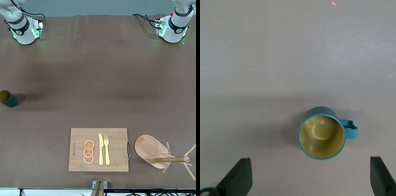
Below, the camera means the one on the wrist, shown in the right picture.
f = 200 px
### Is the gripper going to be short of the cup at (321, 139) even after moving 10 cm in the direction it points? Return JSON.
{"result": true}

